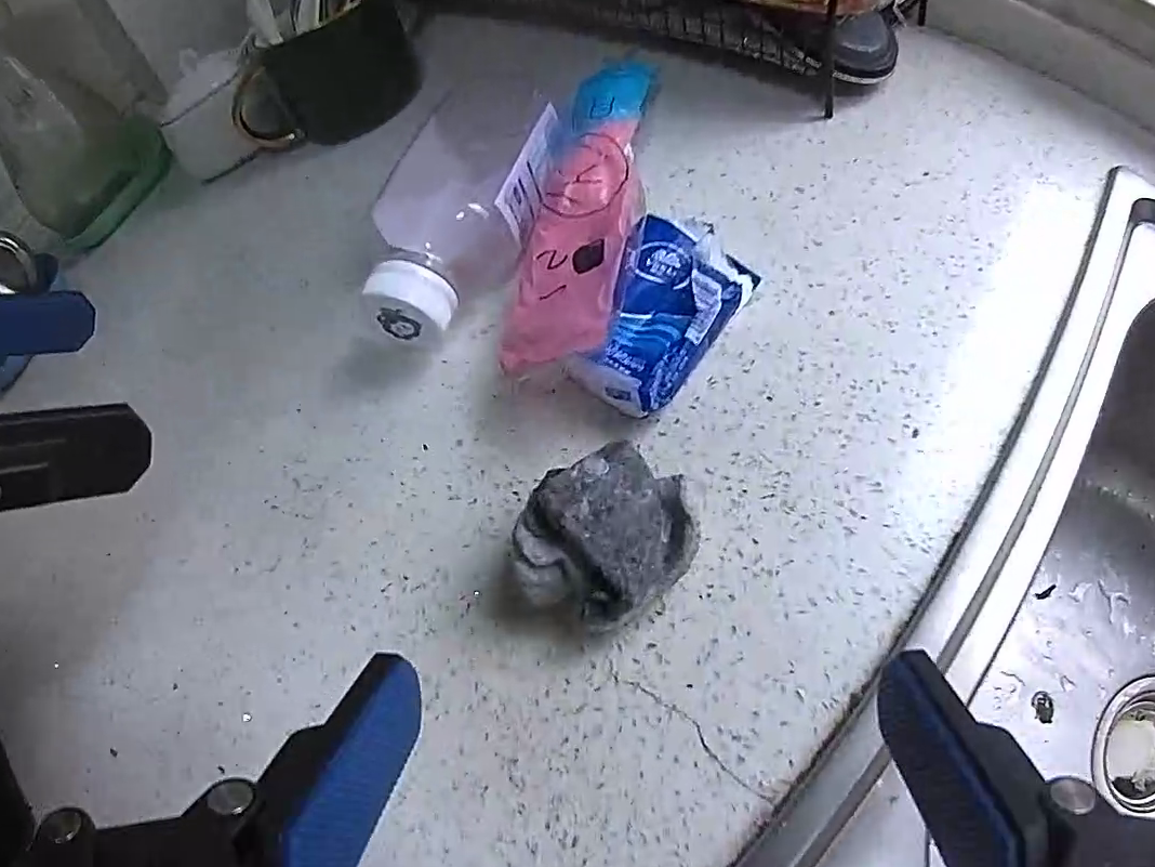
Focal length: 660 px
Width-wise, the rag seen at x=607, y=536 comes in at 5.2 cm.
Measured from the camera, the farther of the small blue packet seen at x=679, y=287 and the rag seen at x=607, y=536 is the small blue packet.
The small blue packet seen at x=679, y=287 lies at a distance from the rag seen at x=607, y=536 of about 11.0 cm.
